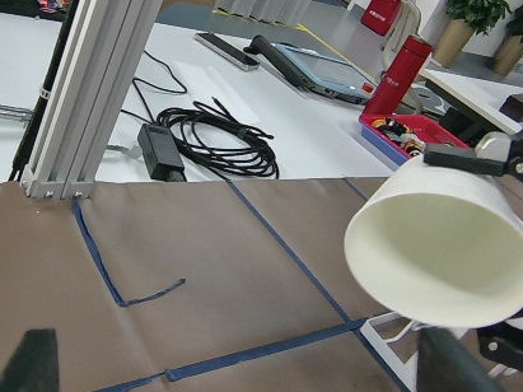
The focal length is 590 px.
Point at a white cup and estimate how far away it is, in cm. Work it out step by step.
Pixel: (439, 247)
Edge pixels: (390, 307), (502, 195)
Span in pixels = √((502 - 390)² + (307 - 195)²) = 158 px
Physical span ≈ 9.5 cm
Depth = focal length · physical span / span in pixels = 590 · 9.5 / 158 = 35.5 cm
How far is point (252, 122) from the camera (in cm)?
114.4
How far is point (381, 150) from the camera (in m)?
1.27
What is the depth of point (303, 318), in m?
0.59
